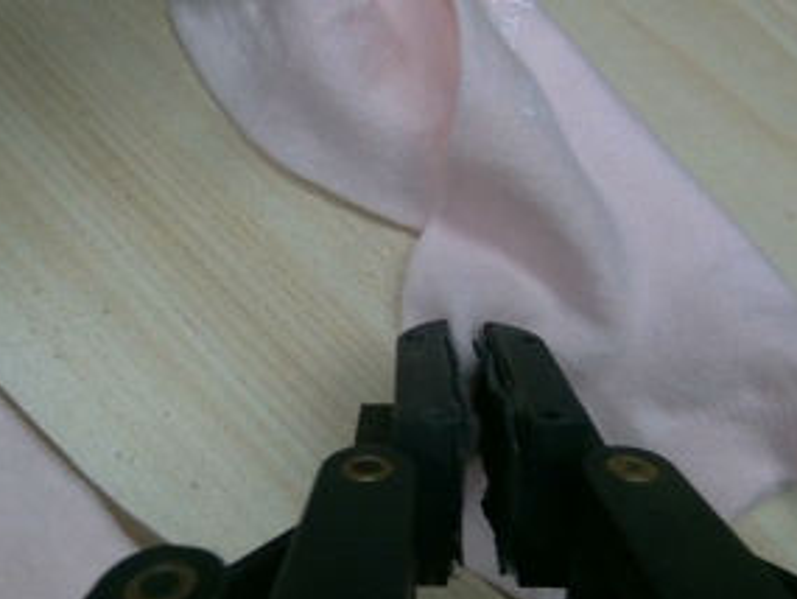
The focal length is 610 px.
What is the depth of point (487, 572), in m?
0.108
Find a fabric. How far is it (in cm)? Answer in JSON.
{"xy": [432, 104], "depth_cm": 11.6}
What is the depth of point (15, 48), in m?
0.120
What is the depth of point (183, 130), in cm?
12.0
